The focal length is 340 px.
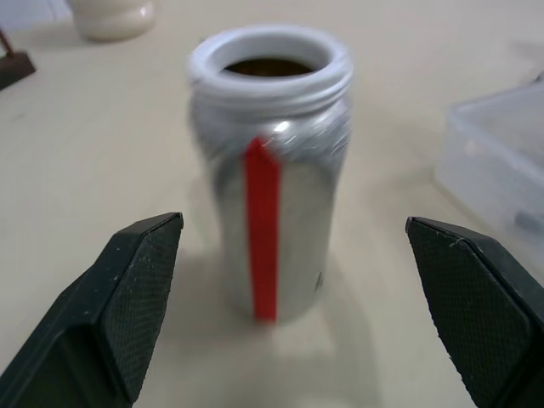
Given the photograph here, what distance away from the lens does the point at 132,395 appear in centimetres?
6.6

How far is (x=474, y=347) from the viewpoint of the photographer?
70 mm

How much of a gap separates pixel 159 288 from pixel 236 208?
4.1 centimetres

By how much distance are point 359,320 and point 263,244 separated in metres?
0.07

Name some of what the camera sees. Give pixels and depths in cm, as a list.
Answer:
- red strip (262,229): 11.6 cm

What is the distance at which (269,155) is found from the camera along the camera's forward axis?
95 mm

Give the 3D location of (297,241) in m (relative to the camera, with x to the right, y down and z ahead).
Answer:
(0.010, 0.014, 0.122)

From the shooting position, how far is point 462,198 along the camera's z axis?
0.21 meters

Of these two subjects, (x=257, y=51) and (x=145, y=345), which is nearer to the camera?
(x=145, y=345)

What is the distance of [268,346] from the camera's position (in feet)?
0.49

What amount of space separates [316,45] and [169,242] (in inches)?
3.07

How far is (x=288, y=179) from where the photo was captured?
4.01 inches

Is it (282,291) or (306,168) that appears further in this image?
(282,291)

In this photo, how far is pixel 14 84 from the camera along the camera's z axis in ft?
1.24

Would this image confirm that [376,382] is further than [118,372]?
Yes

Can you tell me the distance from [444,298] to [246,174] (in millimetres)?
63

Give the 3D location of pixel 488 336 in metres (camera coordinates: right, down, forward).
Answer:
(0.043, 0.027, 0.066)

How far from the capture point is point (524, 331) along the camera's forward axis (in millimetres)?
58
